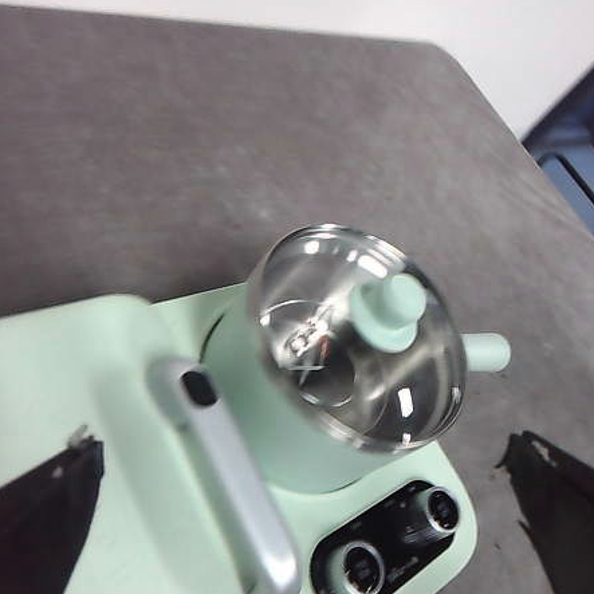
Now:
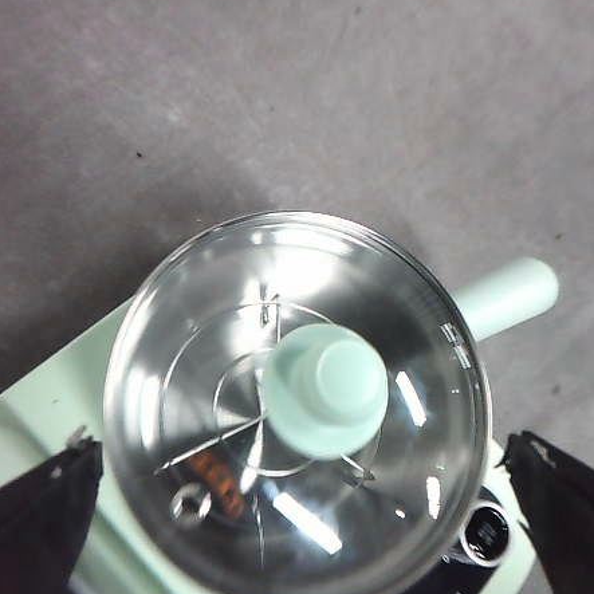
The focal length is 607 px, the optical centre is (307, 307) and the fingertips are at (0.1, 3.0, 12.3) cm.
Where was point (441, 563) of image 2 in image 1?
[405, 527]
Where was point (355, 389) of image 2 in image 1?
[408, 301]
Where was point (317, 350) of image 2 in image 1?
[389, 280]
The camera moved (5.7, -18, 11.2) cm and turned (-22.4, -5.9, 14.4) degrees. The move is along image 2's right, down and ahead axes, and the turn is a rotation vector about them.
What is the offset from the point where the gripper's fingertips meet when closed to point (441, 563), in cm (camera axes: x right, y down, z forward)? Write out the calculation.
In image 1: (405, 527)
Lens distortion: small
Without the rotation = (405, 527) rotated by (22.4, 5.9, -14.4) degrees = (485, 247)
Parallax in y = 247 - 563 = -316 px
Pixels from centre = 247 - 307 = -60 px
Depth = (focal length × move down - pixels from centre × move ahead) / parallax = (607 × (-18) - (-60) × 11.2) / (-316) = (-10926 - (-672)) / (-316) = -10254 / (-316) = 32.4 cm
Right of the camera = (x - centre x) × depth / focal length = (441 - 307) × 32.4 / 607 = 7.2 cm
Down from the camera = (y - centre y) × depth / focal length = (563 - 307) × 32.4 / 607 = 13.7 cm
From the fingertips = (right, down, depth) - fingertips = (7.2, 13.7, 32.4) - (0.1, 3.0, 12.3) = (7.1, 10.7, 20.1) cm
Between the fingers? no
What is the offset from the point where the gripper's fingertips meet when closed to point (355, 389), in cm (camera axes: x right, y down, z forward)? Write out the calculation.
In image 1: (408, 301)
Lens distortion: small
Without the rotation = (408, 301) rotated by (22.4, 5.9, -14.4) degrees = (449, 11)
Parallax in y = 11 - 389 = -378 px
Pixels from centre = 11 - 307 = -296 px
Depth = (focal length × move down - pixels from centre × move ahead) / parallax = (607 × (-18) - (-296) × 11.2) / (-378) = (-10926 - (-3315.2)) / (-378) = -7610.8 / (-378) = 20.1 cm
Right of the camera = (x - centre x) × depth / focal length = (355 - 307) × 20.1 / 607 = 1.6 cm
Down from the camera = (y - centre y) × depth / focal length = (389 - 307) × 20.1 / 607 = 2.7 cm
From the fingertips = (right, down, depth) - fingertips = (1.6, 2.7, 20.1) - (0.1, 3.0, 12.3) = (1.5, -0.3, 7.8) cm
Between the fingers? no
